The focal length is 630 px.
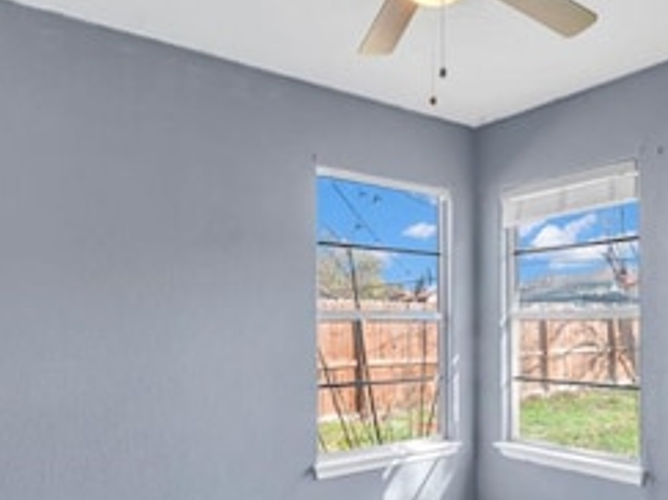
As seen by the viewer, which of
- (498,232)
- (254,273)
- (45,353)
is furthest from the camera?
(498,232)

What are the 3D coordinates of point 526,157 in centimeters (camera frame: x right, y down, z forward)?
(116, -51, 364)

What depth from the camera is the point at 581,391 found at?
3.29 meters

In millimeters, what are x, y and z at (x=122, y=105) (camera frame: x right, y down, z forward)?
(-837, -572, 2973)

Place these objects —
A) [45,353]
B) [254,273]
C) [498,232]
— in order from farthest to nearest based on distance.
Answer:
[498,232] > [254,273] > [45,353]

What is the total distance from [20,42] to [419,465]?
273 cm

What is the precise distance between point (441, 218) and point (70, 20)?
2.10 meters

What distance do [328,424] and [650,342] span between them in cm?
172

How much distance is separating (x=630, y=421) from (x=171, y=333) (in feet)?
7.55

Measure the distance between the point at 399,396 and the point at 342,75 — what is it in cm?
180

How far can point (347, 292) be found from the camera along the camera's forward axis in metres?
3.55

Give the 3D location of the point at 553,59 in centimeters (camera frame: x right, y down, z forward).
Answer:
(107, -88, 300)

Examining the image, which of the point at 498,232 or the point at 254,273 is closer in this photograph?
the point at 254,273

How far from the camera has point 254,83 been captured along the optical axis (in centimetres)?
330

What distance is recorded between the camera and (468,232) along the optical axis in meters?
3.89

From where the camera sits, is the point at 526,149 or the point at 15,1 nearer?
the point at 15,1

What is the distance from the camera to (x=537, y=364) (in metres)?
3.57

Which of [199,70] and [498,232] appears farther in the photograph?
[498,232]

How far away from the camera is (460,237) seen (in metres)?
3.86

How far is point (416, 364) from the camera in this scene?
3.76 m

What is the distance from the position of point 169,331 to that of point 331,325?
88cm

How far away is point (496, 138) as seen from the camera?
152 inches

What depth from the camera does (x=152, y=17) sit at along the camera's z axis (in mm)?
2878
